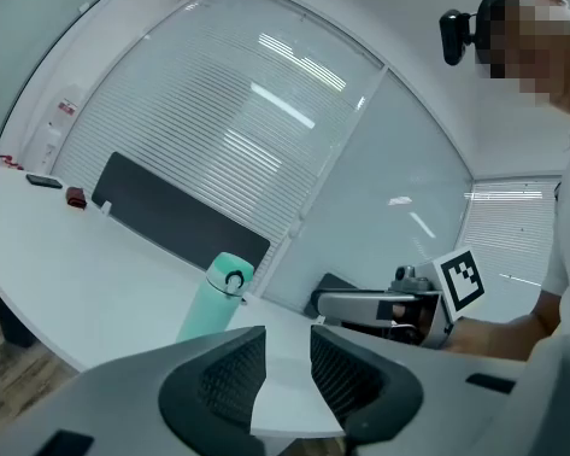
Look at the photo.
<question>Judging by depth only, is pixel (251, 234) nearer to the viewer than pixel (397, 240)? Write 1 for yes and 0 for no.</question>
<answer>1</answer>
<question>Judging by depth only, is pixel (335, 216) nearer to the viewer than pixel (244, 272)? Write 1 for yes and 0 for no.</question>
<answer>0</answer>
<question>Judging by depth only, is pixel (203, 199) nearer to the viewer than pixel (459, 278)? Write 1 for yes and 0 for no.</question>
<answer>0</answer>
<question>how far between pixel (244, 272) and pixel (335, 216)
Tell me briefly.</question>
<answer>Straight-line distance, pixel (244, 272) to pixel (335, 216): 72.9 cm.</answer>
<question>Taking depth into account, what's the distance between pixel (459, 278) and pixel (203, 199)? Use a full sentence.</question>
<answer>The straight-line distance between pixel (459, 278) and pixel (203, 199) is 81.7 cm.</answer>
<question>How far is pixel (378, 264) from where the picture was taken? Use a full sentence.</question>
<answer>The z-distance from the camera to pixel (378, 264) is 96.2 cm.</answer>
